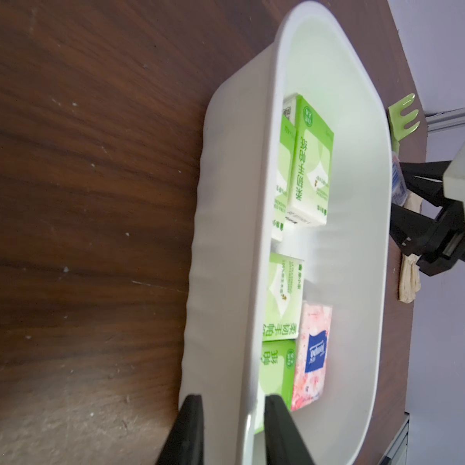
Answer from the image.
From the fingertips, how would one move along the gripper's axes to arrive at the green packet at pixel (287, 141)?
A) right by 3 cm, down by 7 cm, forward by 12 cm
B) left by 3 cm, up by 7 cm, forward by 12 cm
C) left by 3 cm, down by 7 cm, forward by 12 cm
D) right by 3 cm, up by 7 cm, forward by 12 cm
D)
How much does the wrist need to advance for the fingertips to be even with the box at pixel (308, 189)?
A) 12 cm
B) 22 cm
A)
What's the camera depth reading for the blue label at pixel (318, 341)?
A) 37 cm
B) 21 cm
B)
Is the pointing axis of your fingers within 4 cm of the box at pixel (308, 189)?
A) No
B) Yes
A)
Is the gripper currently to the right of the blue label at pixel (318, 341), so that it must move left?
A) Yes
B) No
B)
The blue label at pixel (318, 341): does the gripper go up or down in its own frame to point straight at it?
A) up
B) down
B)
